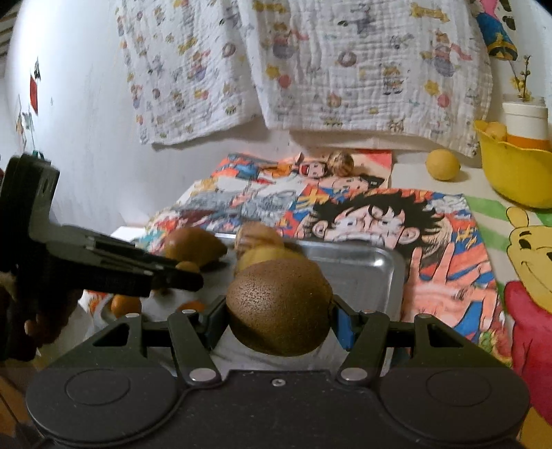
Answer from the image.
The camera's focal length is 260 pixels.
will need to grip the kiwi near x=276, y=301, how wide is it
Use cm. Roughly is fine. 5
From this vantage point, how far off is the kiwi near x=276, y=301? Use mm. 111
